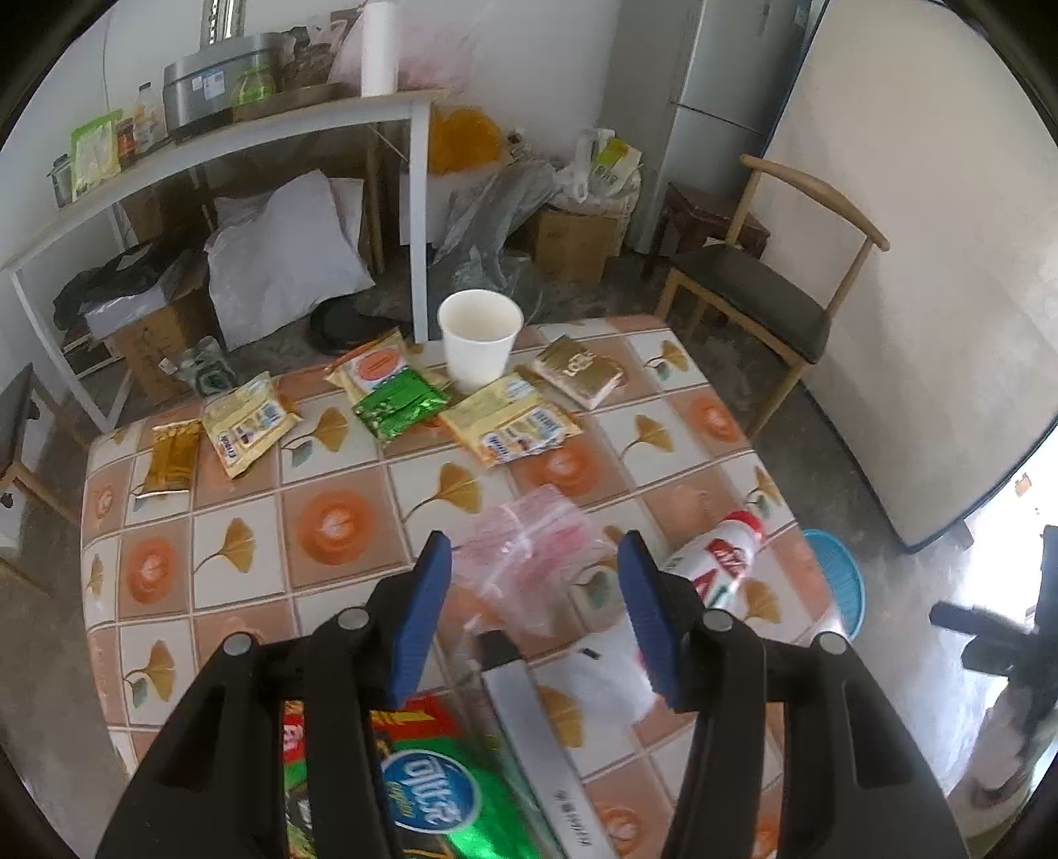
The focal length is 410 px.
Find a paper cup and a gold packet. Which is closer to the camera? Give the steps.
Paper cup: pixel (479, 323), depth ≈ 36.6 cm
Gold packet: pixel (248, 419), depth ≈ 32.0 cm
Compare the depths: 32.0 < 36.6
Closer: gold packet
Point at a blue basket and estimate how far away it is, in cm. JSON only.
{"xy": [839, 565], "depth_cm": 63.4}
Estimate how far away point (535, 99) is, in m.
1.39
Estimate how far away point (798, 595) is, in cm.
30.1
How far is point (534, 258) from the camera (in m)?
1.33
